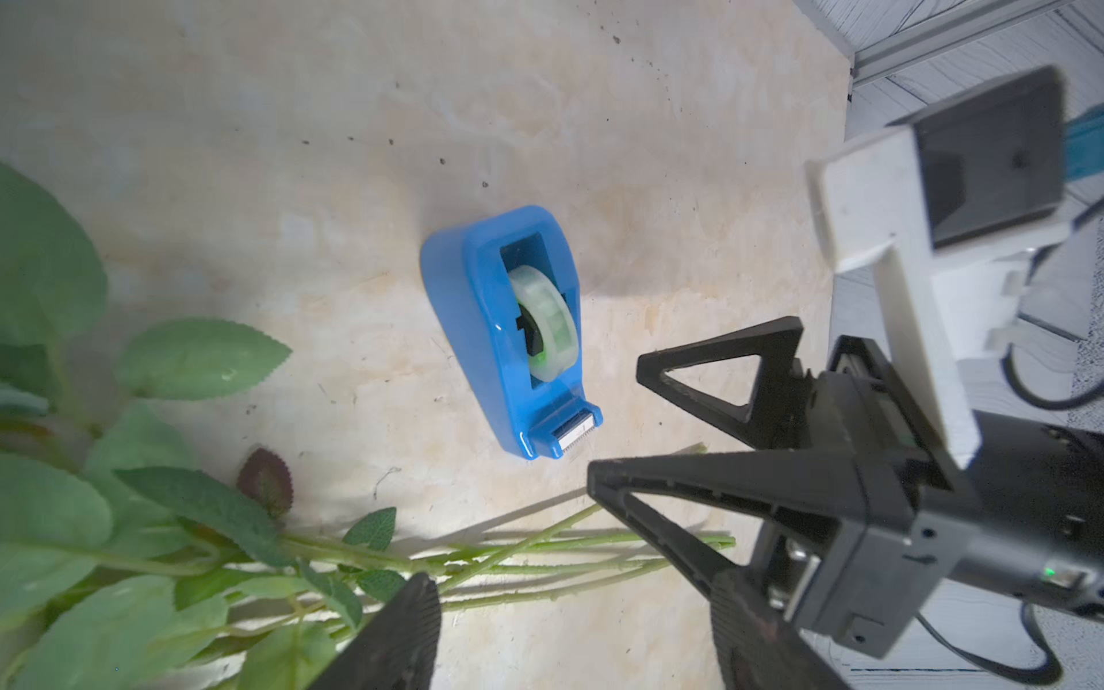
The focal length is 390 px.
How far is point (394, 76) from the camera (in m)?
0.17
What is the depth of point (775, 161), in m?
0.39
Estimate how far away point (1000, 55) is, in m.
0.42
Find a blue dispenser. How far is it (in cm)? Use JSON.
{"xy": [538, 413], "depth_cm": 18.9}
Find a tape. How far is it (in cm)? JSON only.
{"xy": [546, 314], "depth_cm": 16.2}
